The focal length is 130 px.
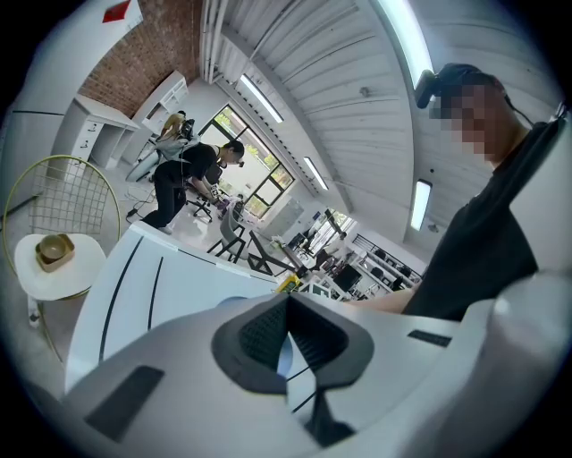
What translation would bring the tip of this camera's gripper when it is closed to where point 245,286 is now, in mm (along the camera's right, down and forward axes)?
(-173, 178, 389)

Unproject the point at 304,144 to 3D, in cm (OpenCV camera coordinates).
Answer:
(44.3, -216.7, 314.6)

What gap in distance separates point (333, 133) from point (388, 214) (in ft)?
7.281

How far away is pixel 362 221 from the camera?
376.4cm

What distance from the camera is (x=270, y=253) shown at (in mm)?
1594

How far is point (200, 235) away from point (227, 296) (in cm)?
196.5

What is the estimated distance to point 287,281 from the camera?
56.4cm

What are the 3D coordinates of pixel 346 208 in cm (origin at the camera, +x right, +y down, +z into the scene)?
(183.4, -60.7, 397.1)

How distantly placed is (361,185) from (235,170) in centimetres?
358.5

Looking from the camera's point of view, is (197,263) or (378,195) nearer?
(197,263)

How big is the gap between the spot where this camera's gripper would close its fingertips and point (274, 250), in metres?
1.733

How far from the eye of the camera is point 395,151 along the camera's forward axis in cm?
148.7

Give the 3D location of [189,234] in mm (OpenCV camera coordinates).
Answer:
(-1439, 95, 1752)

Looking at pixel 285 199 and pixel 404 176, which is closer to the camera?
pixel 404 176

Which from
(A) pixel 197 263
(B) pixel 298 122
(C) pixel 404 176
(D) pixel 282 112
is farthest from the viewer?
(D) pixel 282 112

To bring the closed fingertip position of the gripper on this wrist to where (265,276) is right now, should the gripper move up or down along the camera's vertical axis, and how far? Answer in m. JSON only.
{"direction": "down", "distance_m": 0.202}

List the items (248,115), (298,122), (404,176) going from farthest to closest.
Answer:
(248,115)
(298,122)
(404,176)

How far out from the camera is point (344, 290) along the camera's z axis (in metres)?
2.391

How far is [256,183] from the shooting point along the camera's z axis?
4.256 metres

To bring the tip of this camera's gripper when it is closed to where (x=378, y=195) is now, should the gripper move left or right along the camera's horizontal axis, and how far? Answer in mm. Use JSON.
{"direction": "right", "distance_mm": 1956}

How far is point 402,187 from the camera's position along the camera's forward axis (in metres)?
1.891

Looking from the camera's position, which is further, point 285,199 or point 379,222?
point 285,199

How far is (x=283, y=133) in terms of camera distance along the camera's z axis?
332.4cm

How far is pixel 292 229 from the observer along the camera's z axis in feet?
15.096

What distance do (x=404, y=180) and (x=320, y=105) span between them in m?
1.854

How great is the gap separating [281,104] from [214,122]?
2109mm

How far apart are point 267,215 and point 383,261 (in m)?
3.660
